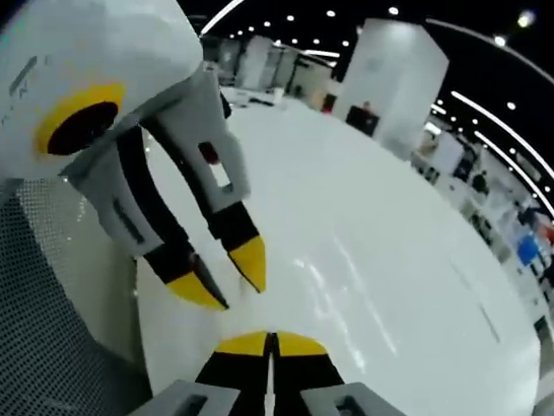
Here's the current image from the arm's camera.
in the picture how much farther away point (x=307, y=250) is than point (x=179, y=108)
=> 0.192 m
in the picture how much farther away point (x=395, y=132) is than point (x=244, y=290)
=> 1.764 m
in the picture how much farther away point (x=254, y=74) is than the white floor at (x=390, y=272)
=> 3.722 m
